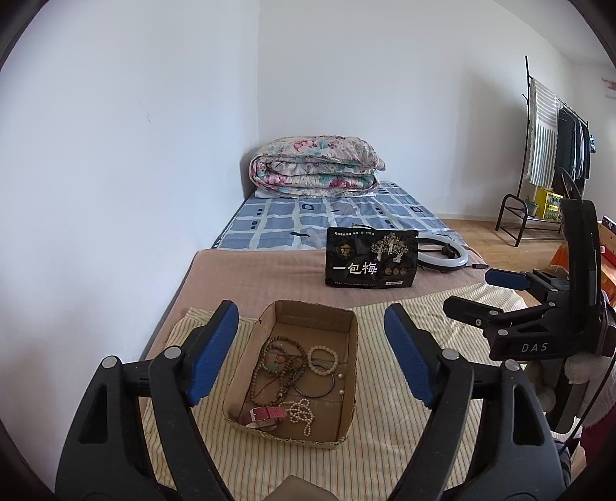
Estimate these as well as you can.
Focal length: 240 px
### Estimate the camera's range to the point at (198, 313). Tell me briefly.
About 0.5 meters.

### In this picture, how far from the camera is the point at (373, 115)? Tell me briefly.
Somewhere near 1.5 meters.

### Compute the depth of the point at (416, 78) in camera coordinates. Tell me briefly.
The depth is 1.4 meters.

